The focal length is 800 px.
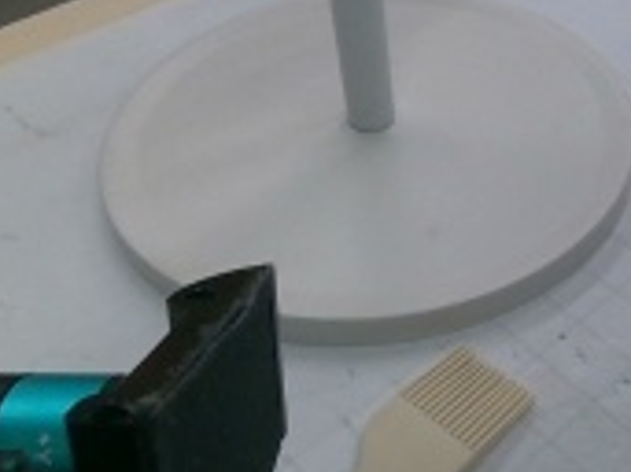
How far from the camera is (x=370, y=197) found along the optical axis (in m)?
0.290

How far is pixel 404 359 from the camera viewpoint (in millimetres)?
249

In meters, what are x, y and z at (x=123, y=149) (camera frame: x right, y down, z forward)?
(-0.071, -0.033, 0.329)

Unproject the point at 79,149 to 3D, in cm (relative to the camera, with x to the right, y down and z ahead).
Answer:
(-9.3, -3.4, 35.1)

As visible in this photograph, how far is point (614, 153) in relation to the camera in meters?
0.288

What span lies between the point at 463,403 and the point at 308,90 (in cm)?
16.3

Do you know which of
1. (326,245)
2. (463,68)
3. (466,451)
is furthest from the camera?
(463,68)

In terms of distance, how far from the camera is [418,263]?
0.864 feet

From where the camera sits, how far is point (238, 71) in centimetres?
35.8

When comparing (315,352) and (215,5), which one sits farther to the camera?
(215,5)

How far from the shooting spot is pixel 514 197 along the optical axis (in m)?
0.280

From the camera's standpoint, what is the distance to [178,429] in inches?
2.98

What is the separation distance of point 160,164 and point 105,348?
8.0cm

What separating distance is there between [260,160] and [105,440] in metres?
0.246

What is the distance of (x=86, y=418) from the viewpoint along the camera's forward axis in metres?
0.072

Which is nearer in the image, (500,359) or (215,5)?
(500,359)

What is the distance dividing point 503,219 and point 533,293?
1.19 inches

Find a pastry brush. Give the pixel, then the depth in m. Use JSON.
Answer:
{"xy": [415, 448], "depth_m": 0.221}
